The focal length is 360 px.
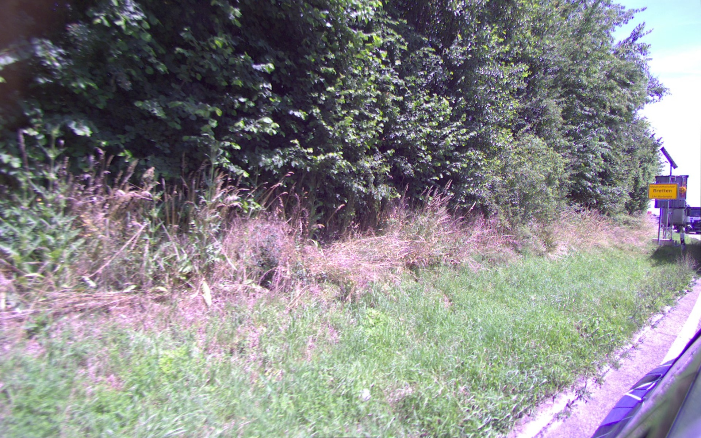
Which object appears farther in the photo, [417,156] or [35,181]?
[417,156]

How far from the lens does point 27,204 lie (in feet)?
11.1

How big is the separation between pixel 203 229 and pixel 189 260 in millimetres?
388

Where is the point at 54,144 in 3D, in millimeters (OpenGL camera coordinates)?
(-3232, 753, -4024)

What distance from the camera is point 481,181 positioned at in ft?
31.5

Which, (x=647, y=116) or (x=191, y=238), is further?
(x=647, y=116)

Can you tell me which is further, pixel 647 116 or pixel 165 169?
pixel 647 116

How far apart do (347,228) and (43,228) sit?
4.56 meters

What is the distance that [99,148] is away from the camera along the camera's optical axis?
4328mm

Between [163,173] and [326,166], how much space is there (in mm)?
2244

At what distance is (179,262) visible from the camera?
161 inches

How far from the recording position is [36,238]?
11.2ft

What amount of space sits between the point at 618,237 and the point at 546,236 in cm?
923

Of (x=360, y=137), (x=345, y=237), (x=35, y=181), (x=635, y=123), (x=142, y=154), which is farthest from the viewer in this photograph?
(x=635, y=123)

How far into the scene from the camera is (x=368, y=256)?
533 centimetres

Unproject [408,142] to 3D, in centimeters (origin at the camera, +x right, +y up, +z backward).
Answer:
(127, 140, -736)

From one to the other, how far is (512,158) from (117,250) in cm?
980

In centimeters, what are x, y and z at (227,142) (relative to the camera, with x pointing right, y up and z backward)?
(-153, 91, -470)

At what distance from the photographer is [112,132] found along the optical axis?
426 centimetres

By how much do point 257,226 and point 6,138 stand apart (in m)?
2.74

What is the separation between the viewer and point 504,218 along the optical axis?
8.70 m

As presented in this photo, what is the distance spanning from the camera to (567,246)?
1161 centimetres

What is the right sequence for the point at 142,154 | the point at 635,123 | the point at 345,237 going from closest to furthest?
the point at 142,154 < the point at 345,237 < the point at 635,123
